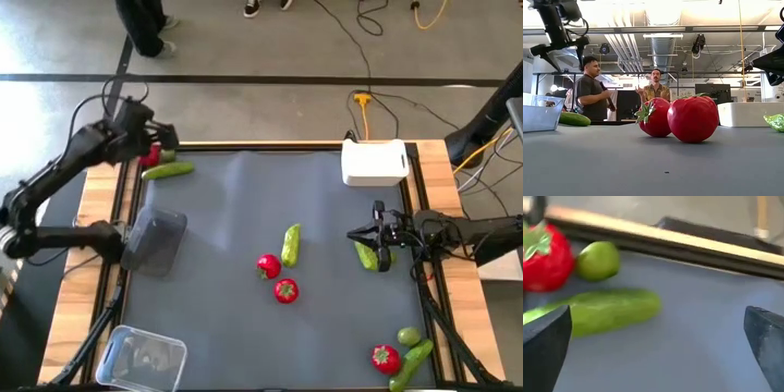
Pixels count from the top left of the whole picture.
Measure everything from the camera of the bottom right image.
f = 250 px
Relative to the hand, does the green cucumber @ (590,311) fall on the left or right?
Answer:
left
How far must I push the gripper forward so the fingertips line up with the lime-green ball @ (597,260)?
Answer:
16.7 centimetres
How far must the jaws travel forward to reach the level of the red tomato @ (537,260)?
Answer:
12.1 centimetres
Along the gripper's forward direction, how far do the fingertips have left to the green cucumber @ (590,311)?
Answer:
13.2 centimetres
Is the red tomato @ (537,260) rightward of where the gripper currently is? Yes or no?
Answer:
no
